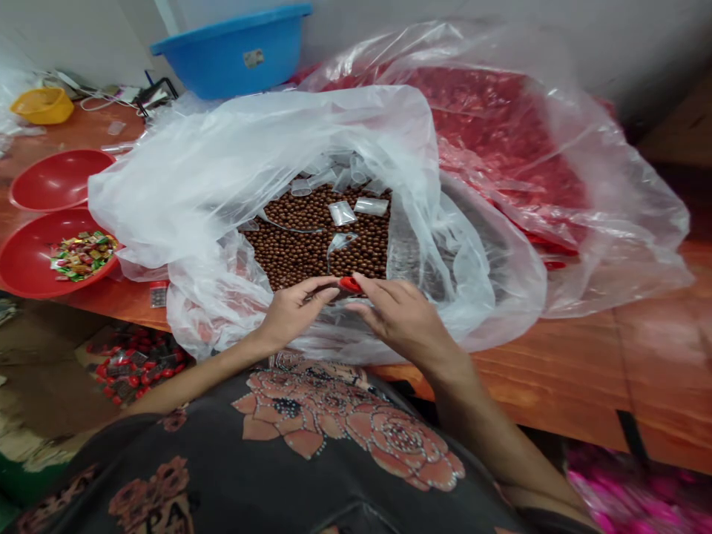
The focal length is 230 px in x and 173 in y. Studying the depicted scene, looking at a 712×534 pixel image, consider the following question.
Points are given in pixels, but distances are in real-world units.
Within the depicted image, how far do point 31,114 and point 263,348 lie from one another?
1.128 meters

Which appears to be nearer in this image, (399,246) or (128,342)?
(399,246)

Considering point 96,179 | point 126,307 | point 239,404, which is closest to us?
point 239,404

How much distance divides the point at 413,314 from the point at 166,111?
73.6cm

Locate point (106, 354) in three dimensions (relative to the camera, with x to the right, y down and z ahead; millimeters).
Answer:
(-801, 388, 544)

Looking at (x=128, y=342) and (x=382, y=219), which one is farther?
(x=128, y=342)

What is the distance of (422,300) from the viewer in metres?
0.293

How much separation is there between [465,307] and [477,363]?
0.163 meters

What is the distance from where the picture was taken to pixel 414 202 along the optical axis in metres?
0.387

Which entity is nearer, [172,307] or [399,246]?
[172,307]

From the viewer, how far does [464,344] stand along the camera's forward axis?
15.16 inches

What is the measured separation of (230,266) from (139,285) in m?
0.218

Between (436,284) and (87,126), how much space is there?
3.605ft

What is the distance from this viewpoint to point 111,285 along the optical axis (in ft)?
1.123

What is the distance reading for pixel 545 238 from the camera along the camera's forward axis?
1.682 ft

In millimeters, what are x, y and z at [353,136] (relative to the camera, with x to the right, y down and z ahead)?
(-9, -281, 403)

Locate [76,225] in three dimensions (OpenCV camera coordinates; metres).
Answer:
(-0.567, -0.117, 0.322)

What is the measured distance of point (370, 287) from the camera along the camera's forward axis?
11.34 inches

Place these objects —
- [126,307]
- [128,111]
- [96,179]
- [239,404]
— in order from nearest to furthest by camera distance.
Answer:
[239,404] < [96,179] < [126,307] < [128,111]

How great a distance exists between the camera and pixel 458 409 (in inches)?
11.69

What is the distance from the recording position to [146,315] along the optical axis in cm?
34.7

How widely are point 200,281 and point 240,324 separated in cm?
11.1

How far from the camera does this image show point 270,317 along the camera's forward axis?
0.266 metres
